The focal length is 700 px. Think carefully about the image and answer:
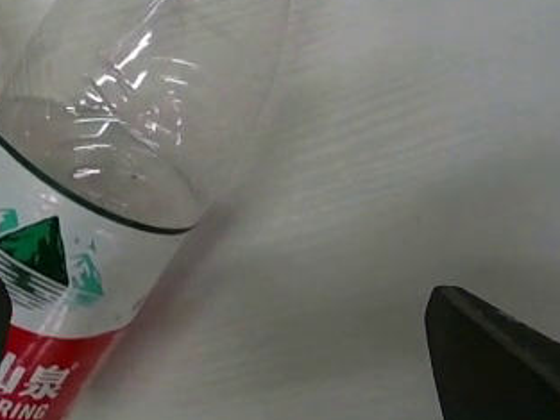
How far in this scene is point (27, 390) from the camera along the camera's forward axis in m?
0.188

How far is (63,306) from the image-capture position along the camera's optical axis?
17.8 centimetres

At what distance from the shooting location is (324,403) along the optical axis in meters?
0.237

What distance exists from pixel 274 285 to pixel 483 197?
0.071 meters

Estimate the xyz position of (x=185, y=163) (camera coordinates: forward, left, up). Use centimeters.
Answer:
(18.6, 2.5, 1.2)

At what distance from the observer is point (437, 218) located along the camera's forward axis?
217 millimetres

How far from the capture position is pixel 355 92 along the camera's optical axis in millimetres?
212

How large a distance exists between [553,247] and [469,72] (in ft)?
0.193

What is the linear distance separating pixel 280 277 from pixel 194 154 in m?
0.060

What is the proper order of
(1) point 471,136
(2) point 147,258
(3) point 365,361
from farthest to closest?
(3) point 365,361
(1) point 471,136
(2) point 147,258

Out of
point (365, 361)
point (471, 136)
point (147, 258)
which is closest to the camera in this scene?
point (147, 258)

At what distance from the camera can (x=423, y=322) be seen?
225 millimetres

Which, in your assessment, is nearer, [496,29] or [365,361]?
[496,29]

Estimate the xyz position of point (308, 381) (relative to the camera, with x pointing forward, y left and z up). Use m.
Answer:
(0.236, -0.009, -0.058)

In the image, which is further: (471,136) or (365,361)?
(365,361)

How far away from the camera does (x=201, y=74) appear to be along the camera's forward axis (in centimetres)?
18.2

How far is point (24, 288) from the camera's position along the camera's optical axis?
174 millimetres

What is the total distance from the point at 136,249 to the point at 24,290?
1.19 inches

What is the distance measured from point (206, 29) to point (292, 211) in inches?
2.68

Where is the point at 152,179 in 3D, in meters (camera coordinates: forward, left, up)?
(0.179, 0.033, 0.008)

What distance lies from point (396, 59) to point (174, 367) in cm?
12.6

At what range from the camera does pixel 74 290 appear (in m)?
0.176
